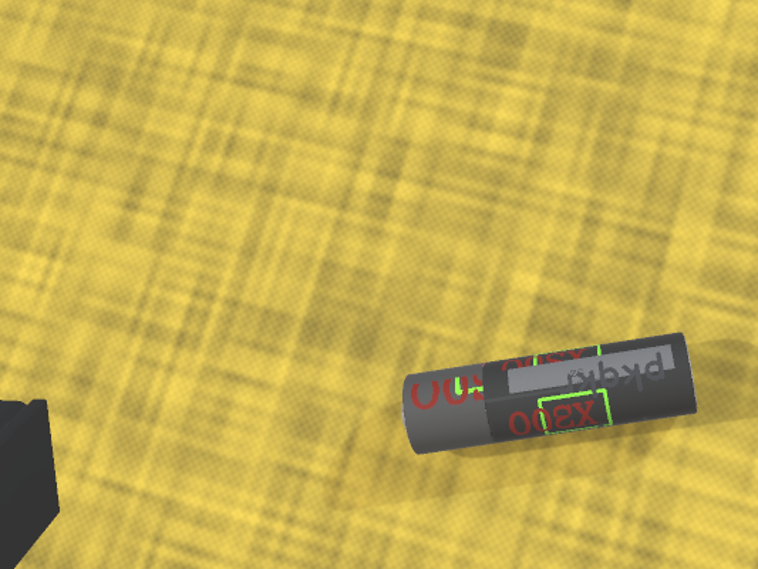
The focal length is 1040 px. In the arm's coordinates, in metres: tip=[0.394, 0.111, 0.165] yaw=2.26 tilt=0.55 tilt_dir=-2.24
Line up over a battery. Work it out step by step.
Battery: at (549, 394)
Spot straight below the gripper: (524, 476)
Error right in the image ≈ 0.005 m
Error up in the image ≈ 0.014 m
Image right, in the arm's axes = (cos(yaw), sin(yaw)) = (cos(2.26), sin(2.26)) = (-0.636, 0.772)
Image up, in the arm's axes = (-sin(yaw), cos(yaw)) = (-0.772, -0.636)
Move = error right × image right + error up × image up = 0.005 × (-0.636, 0.772) + 0.014 × (-0.772, -0.636) = (-0.014, -0.005) m
Target = tip + move = (0.394, 0.111) + (-0.014, -0.005) = (0.380, 0.106) m
Distance to move = √((-0.014)² + (-0.005)²) = 0.015 m
Lined up before moving (within 0.02 m)? 0.015 < 0.02, so yes
